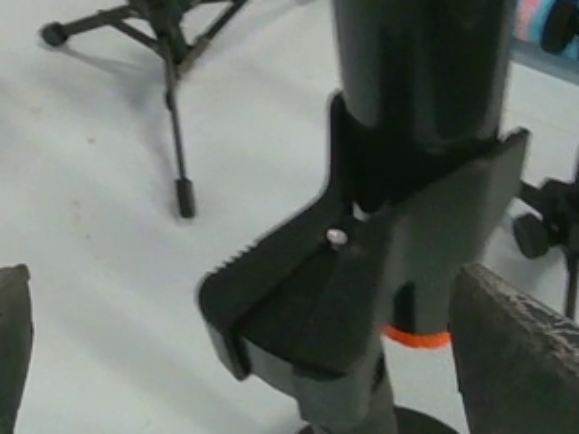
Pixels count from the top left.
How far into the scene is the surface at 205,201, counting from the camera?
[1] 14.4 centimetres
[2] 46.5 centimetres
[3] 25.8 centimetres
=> [2]
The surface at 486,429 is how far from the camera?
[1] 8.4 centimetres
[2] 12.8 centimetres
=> [2]
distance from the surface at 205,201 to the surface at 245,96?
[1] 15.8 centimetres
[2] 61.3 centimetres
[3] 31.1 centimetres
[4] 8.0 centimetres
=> [4]
